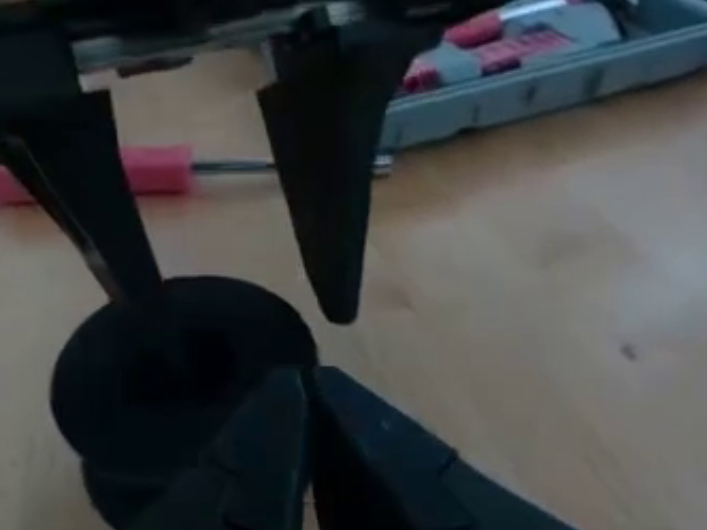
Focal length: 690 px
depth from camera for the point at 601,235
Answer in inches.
10.5 inches

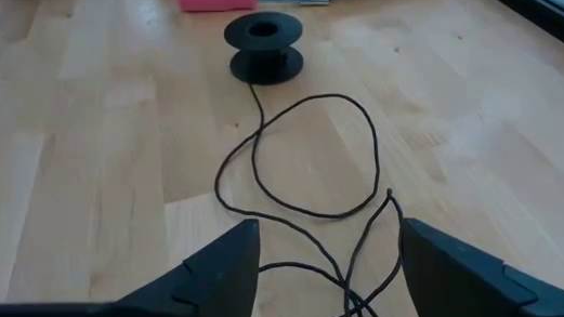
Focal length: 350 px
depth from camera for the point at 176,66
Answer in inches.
12.8 inches

